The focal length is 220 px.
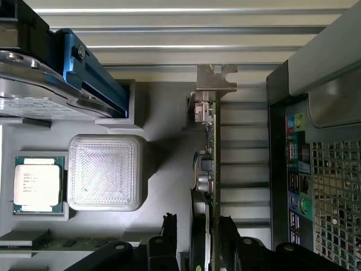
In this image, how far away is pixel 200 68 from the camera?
0.341 ft

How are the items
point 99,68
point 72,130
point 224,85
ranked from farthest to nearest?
point 72,130 > point 99,68 > point 224,85

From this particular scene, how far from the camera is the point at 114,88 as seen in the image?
15.5cm

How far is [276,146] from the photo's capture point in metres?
0.209

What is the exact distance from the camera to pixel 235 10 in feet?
0.764

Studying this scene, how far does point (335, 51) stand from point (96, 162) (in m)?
0.137

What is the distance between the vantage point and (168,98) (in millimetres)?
226

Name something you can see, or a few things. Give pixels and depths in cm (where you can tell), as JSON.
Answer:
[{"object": "CPU", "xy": [36, 184], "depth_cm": 20.5}, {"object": "clear block", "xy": [104, 172]}, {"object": "gpu", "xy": [213, 142], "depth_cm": 14.4}, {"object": "tray", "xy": [163, 113], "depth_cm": 22.5}]

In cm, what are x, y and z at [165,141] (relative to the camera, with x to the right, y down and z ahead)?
(-1.5, 0.3, 22.4)

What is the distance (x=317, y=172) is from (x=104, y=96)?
158 millimetres

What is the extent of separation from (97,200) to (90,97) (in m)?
0.074

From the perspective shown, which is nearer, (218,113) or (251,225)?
(218,113)

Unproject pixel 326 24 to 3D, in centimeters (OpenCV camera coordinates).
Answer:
(15.5, -12.0, 23.2)

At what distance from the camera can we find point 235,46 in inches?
9.08

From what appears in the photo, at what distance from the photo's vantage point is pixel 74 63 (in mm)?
94

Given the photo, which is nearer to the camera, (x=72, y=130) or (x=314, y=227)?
(x=314, y=227)

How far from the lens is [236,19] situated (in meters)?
0.232

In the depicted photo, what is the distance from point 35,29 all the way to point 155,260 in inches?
3.83
